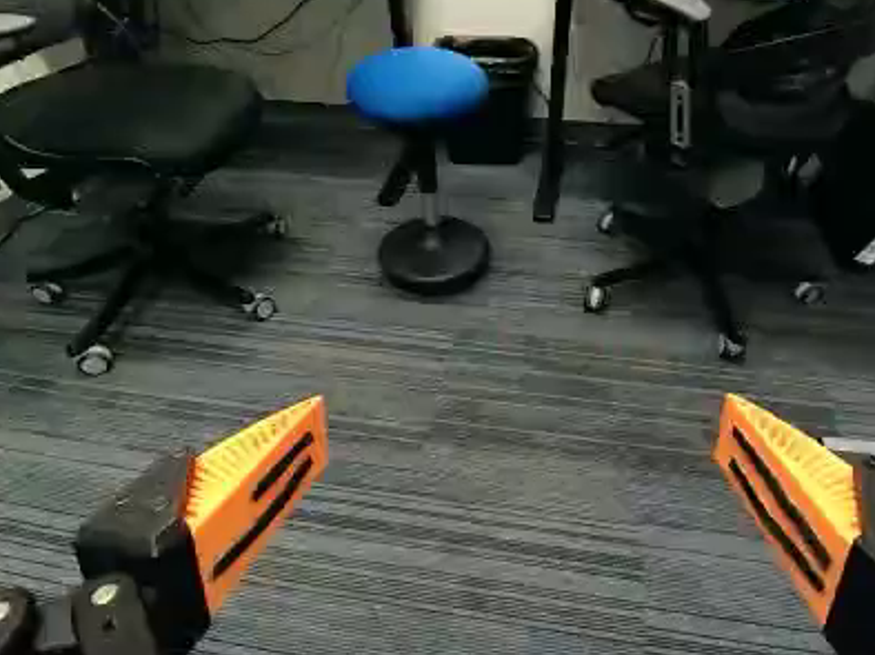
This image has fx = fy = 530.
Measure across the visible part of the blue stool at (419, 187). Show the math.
Real size ≈ 61.4 cm
Edge pixels: (418, 47), (421, 294)
Size in pixels = √((421 - 418)² + (294 - 47)²) = 247 px
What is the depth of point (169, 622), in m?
0.112
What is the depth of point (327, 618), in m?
0.888
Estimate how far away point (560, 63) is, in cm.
182.5
